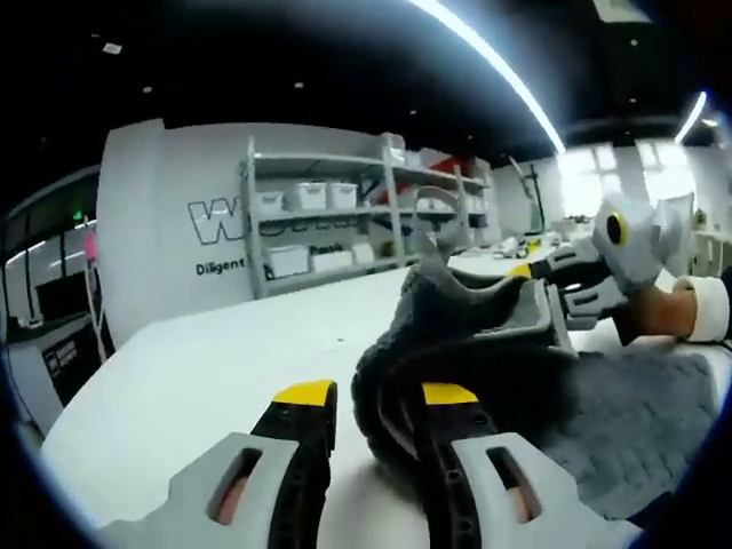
> What's the depth of point 279,189 in this frame? No need to be exact.
Approximately 2.4 m.
> At what distance from the camera does point 553,216 appear? No need to be exact.
About 4.4 m.
> Point 398,232 is how far from the camera? No need to be exact.
2.6 m.
> Point 292,367 closer than 0.1 m to the lens? Return a boolean.
False
